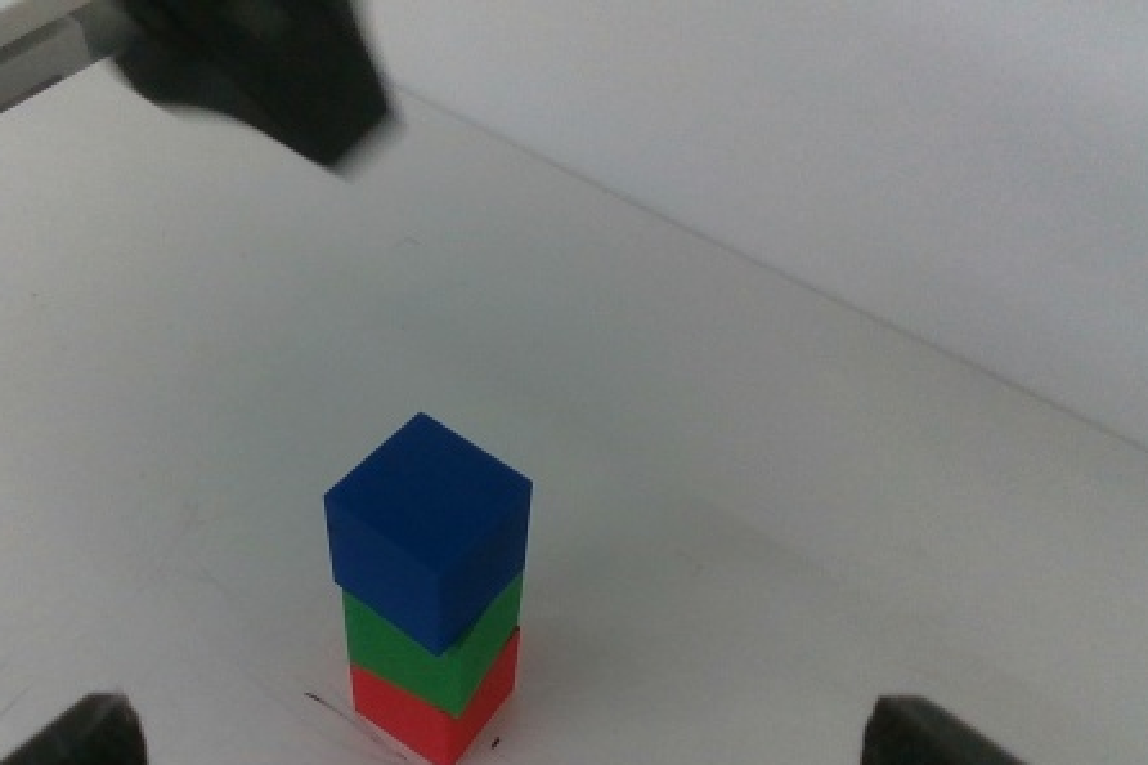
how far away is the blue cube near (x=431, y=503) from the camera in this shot around 38.2 cm
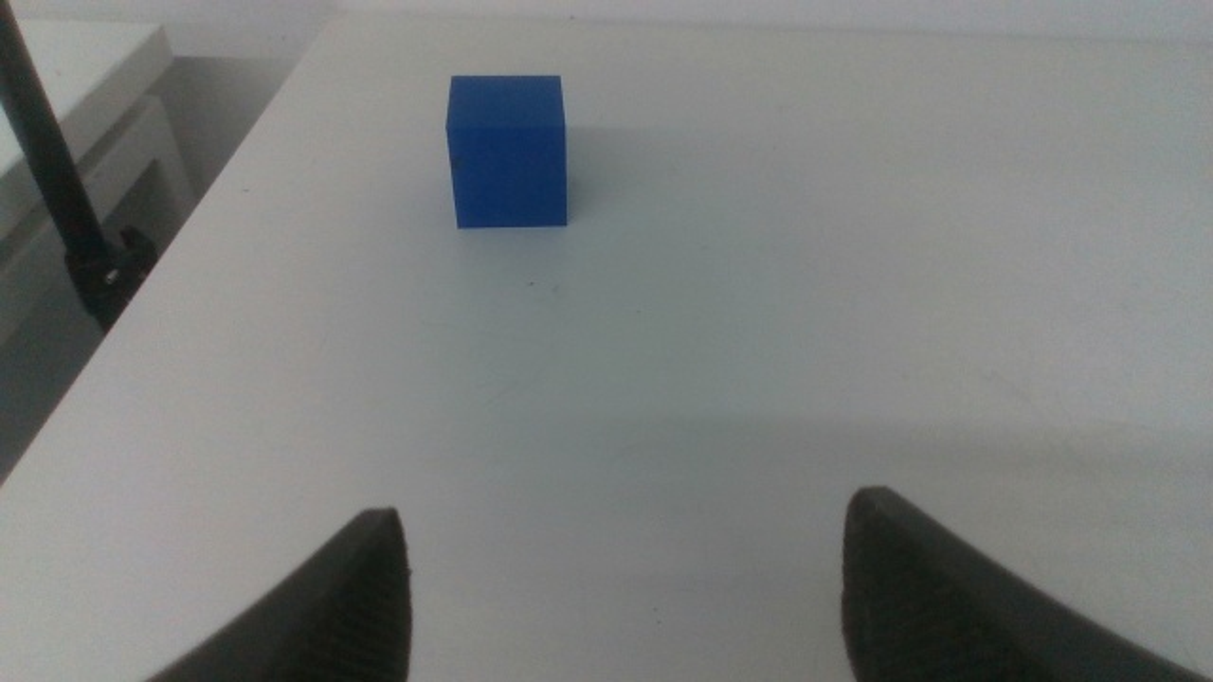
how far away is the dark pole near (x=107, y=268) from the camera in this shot around 45.7 cm
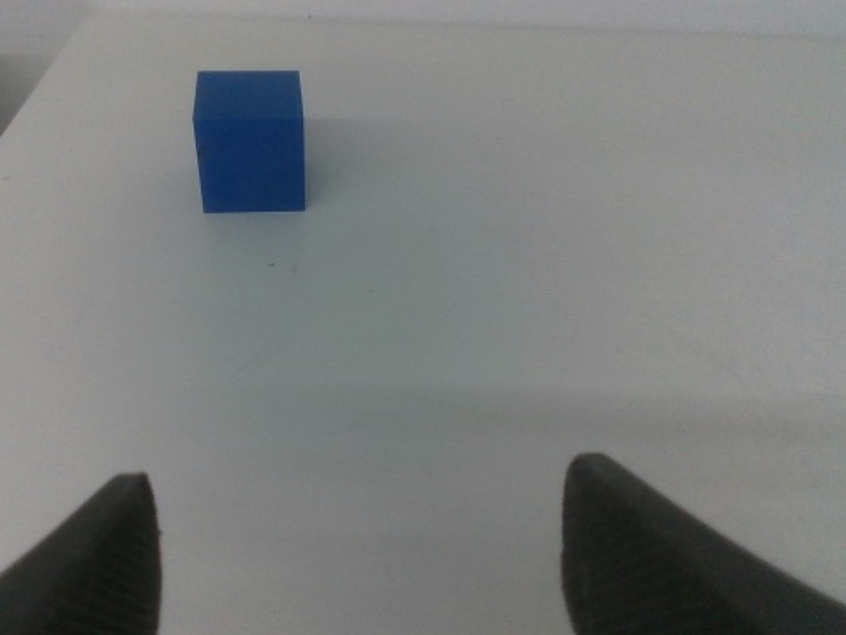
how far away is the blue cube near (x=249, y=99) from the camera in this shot around 37.6 cm
